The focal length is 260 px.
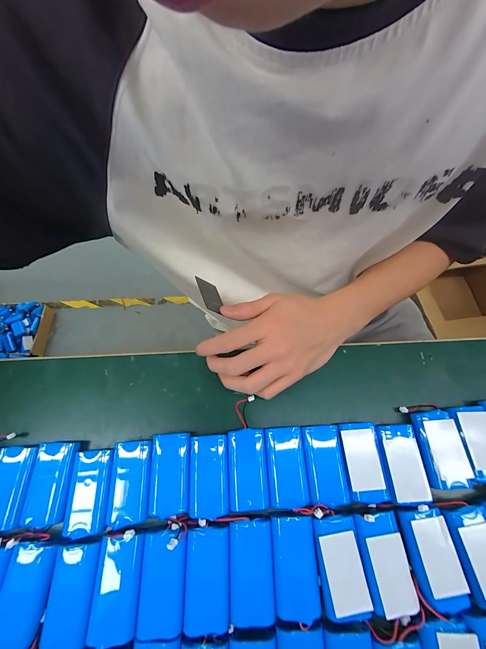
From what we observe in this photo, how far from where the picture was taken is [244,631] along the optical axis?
0.660 feet

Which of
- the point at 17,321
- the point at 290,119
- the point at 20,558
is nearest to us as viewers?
the point at 290,119

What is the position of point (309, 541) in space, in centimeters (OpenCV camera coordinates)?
(5.7, 18.6, 22.1)

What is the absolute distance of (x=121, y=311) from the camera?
108.5cm

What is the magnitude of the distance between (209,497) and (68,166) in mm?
316

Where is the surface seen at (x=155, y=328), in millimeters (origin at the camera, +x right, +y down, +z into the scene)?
(-363, 17, 1067)

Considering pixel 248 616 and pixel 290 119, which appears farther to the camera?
pixel 248 616

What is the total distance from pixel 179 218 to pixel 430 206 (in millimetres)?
257

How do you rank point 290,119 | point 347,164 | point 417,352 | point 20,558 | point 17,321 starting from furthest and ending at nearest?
1. point 17,321
2. point 417,352
3. point 20,558
4. point 347,164
5. point 290,119

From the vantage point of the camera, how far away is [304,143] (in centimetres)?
18.2

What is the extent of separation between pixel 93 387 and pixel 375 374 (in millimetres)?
322

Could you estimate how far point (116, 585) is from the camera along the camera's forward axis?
0.694 feet

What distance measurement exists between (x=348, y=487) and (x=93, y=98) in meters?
0.367

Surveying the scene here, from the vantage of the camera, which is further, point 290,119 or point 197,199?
point 197,199

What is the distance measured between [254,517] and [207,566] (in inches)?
2.09

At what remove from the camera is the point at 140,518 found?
0.229m

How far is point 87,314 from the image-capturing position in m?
1.078

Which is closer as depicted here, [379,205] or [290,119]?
[290,119]

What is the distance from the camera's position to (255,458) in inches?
9.79

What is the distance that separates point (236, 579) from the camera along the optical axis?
8.42 inches

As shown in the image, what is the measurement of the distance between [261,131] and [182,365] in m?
0.230

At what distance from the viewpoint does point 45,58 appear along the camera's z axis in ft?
0.521

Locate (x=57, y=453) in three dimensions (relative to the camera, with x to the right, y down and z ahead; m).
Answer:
(-0.179, 0.124, 0.248)
